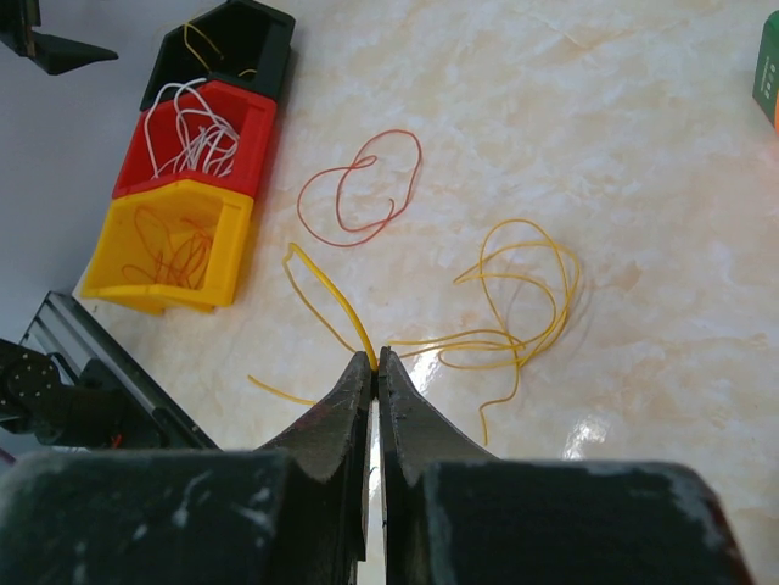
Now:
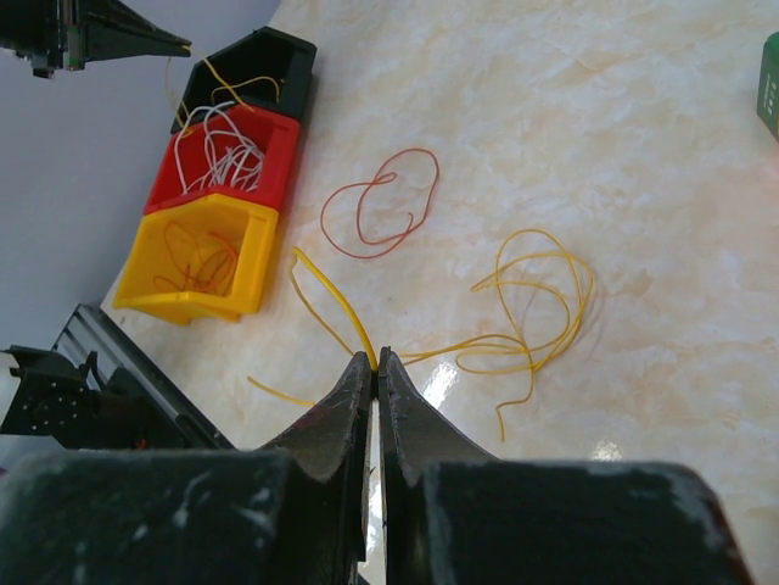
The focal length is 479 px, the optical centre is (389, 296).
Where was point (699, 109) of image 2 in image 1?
[692, 90]
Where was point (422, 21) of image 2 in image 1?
out of view
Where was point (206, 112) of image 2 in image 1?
[176, 89]
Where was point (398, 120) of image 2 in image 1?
[379, 99]
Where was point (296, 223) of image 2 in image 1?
[273, 208]
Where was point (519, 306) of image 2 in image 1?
[504, 298]
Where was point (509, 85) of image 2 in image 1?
[494, 63]
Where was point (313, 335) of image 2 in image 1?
[292, 327]
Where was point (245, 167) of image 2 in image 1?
[219, 148]
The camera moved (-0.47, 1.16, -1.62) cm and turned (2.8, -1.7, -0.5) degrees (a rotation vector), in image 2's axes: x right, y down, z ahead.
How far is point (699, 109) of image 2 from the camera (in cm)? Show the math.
Same point in image 1: (692, 90)
Lens distortion: small
Without the rotation = (692, 90) rotated by (-2.8, 1.7, 0.5) degrees = (708, 116)
Shift in x = 708 - 699 = 9 px, too small to triangulate
Estimated depth: about 34.5 cm
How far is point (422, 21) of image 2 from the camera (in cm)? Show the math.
Same point in image 1: out of view, so can't triangulate
Estimated depth: about 55.2 cm
